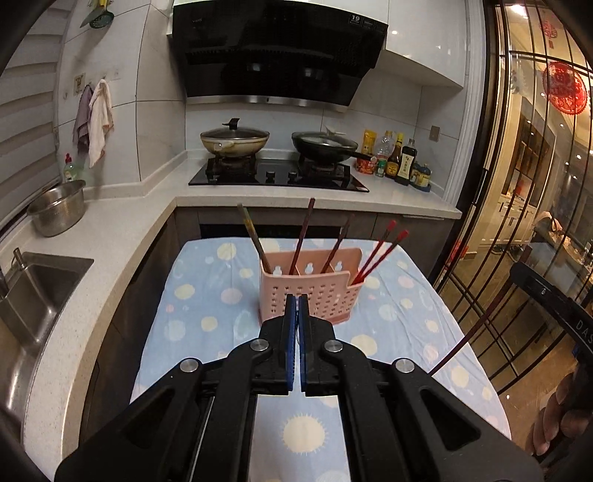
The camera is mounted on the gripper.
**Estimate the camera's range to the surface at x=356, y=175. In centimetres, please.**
about 115.8 cm

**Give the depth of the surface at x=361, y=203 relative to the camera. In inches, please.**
about 33.4 in

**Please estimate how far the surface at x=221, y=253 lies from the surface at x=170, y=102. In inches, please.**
about 32.0 in

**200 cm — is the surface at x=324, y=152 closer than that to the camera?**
yep

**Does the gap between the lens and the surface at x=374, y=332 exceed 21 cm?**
yep

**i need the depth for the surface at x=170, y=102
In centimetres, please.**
about 79.6 cm

